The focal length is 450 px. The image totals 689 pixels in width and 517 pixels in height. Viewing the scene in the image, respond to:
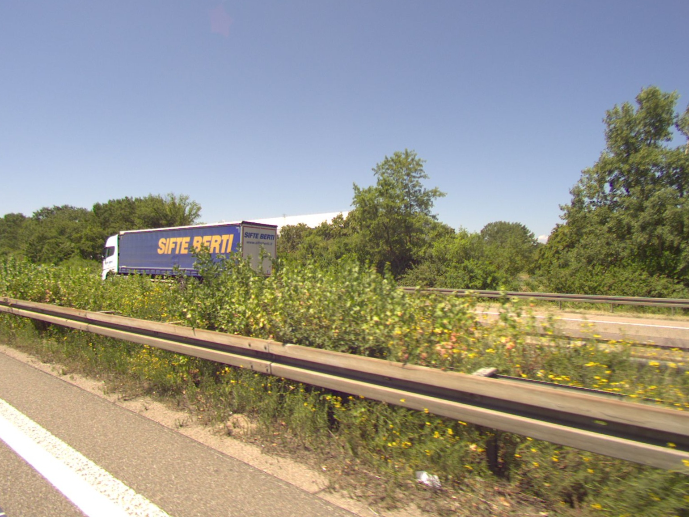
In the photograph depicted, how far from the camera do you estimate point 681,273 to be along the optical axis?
68.4 feet

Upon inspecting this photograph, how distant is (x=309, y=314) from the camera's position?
15.7 meters

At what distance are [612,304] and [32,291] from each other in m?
22.7

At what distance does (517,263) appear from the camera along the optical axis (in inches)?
1023

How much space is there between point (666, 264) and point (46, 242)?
75.7m

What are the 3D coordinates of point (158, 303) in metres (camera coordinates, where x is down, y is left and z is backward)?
(0.74, 3.11, -7.29)

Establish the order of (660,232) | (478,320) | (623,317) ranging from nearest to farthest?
(478,320) < (623,317) < (660,232)

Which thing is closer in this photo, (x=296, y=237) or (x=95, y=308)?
(x=95, y=308)

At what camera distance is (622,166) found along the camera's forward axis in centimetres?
2307

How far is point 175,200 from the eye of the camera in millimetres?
71445

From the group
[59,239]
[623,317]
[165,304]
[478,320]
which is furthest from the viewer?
[59,239]

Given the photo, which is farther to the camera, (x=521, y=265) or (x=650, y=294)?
(x=521, y=265)

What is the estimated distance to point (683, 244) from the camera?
2032 cm

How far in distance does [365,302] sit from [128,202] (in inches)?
3212

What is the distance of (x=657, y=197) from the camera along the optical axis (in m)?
21.2

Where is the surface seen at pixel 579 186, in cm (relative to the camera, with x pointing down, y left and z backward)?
(-367, -1224, -2426)

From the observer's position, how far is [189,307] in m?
8.03

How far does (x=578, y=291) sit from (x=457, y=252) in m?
6.75

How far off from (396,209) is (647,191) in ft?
42.5

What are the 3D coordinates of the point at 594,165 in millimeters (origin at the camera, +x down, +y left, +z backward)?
(-4658, -12815, -23906)

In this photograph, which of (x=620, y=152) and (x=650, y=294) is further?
(x=620, y=152)

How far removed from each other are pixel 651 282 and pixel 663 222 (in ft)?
9.49

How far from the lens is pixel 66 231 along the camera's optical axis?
2967 inches
